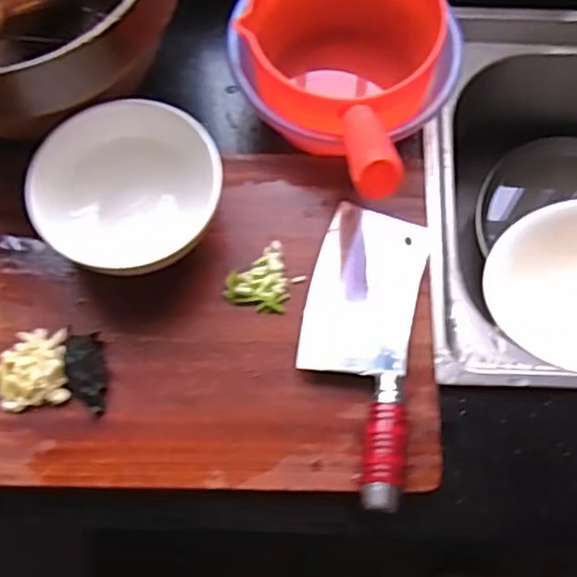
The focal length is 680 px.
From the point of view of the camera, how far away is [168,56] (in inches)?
28.78

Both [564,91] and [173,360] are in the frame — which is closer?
[173,360]

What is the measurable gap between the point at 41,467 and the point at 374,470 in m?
0.255

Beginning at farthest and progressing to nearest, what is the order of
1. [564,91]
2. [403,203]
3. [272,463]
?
[564,91], [403,203], [272,463]

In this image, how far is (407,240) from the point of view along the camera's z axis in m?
0.585

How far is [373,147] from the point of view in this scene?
505 millimetres

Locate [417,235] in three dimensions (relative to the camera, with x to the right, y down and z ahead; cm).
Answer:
(11.0, -4.4, 59.1)

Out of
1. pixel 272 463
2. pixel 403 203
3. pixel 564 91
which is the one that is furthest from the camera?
pixel 564 91

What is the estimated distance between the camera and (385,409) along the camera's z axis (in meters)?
0.510

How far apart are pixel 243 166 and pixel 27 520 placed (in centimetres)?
43.7

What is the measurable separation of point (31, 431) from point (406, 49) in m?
0.474

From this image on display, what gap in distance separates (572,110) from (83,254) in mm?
583

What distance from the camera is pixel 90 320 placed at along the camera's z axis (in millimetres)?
570

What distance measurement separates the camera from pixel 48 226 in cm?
53.0

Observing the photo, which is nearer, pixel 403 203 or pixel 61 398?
pixel 61 398

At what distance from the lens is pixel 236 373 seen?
550mm

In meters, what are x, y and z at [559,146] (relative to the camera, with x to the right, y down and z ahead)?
(0.323, -0.166, 0.828)

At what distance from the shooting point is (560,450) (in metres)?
0.546

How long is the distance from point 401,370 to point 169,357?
7.41 inches

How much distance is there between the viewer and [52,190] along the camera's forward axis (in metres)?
0.558

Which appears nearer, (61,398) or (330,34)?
(61,398)

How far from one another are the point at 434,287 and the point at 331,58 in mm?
253

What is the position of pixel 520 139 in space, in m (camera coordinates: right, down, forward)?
(0.278, -0.176, 0.831)
